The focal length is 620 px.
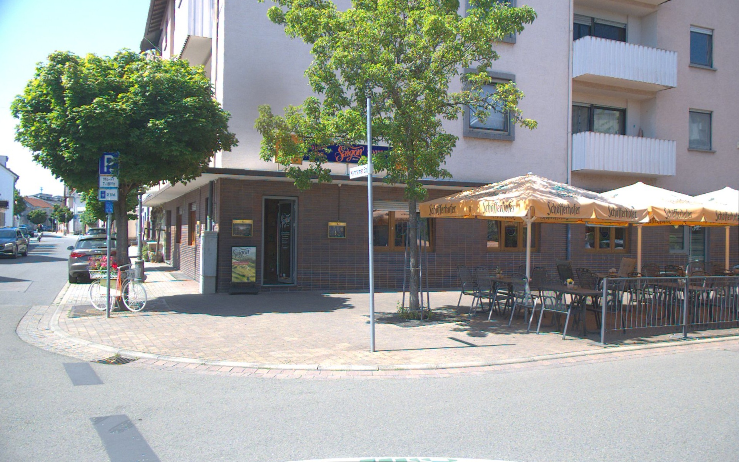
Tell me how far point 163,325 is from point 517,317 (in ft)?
22.0

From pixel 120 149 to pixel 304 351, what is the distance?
5.73m

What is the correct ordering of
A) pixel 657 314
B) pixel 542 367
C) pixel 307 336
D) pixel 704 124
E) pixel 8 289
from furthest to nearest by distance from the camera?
pixel 704 124
pixel 8 289
pixel 657 314
pixel 307 336
pixel 542 367

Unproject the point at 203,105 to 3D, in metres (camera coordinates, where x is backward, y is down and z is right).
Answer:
(-12.53, -2.34, -3.48)

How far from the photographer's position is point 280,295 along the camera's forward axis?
48.9 ft

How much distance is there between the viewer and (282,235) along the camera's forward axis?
17.0 metres

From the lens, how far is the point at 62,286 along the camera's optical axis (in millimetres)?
18720

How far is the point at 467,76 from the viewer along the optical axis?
11927mm

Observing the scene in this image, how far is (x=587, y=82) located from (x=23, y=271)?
2165 cm

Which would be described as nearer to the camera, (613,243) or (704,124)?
(613,243)

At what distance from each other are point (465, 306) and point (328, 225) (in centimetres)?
449

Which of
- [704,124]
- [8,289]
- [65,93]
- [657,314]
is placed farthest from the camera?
[704,124]

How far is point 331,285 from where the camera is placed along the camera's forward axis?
54.1ft

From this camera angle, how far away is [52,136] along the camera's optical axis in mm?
12071

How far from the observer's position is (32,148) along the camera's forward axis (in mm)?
12796

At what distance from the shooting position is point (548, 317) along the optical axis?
487 inches

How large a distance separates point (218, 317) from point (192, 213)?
404 inches

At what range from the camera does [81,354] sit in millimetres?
8909

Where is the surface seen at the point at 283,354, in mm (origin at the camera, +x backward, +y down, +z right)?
(-8644, 1688, -1288)

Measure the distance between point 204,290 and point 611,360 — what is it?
9.99m

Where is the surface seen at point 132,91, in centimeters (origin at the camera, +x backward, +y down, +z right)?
(-1182, -247, -463)

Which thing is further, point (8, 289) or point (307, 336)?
point (8, 289)

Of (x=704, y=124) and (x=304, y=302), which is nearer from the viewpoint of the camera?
(x=304, y=302)
